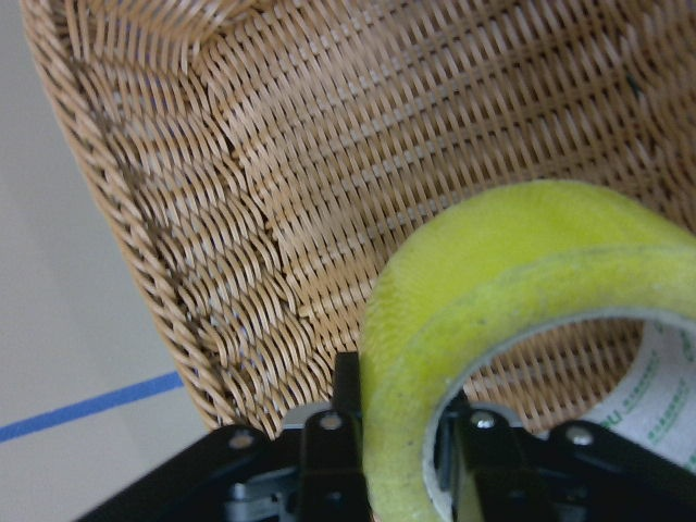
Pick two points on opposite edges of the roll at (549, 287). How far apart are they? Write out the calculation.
Real size ≈ 8.4 cm
Endpoints: (364, 426), (650, 212)
Size in the image = √((650 − 364)² + (426 − 212)²) = 357 px
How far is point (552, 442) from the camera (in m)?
0.106
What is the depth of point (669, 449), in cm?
16.1
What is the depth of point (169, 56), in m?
0.240
